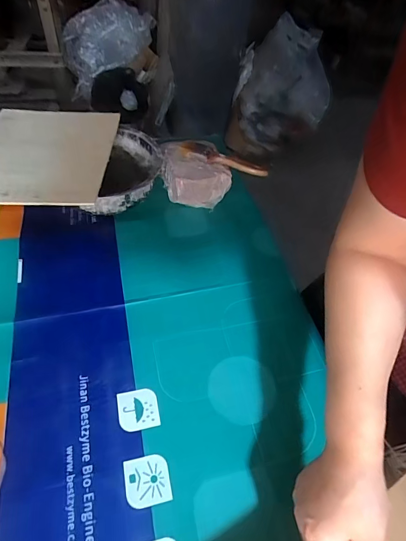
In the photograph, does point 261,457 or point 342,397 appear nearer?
point 342,397

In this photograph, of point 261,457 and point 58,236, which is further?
point 58,236

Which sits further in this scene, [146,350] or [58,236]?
[58,236]

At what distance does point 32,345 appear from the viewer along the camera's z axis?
48.6 centimetres

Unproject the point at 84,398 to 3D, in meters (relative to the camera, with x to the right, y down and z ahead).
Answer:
(-0.155, 0.167, 0.447)

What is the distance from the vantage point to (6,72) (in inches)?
84.32

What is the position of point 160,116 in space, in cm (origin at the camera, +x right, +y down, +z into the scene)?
(-24.3, -87.9, 196.0)

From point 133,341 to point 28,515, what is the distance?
22.4cm

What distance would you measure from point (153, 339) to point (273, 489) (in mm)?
240

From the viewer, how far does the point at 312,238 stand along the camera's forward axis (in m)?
1.48

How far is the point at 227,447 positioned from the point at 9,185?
521 millimetres

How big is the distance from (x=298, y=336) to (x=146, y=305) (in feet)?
0.79

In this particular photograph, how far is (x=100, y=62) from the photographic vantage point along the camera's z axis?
2.20 metres

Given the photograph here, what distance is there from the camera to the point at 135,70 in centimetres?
225.3

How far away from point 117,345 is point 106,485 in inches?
6.79

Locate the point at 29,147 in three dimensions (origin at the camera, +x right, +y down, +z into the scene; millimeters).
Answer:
(-341, -243, 674)

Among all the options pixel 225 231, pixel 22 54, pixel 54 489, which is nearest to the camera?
pixel 54 489

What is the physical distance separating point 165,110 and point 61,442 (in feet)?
5.76

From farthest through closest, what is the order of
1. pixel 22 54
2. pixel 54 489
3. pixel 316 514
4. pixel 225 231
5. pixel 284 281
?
pixel 22 54, pixel 225 231, pixel 284 281, pixel 54 489, pixel 316 514

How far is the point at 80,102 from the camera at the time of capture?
2479 mm

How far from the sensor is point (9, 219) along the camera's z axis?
2.024 feet

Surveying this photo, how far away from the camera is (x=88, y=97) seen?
236.7 cm

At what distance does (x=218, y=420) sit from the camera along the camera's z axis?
1.457 feet
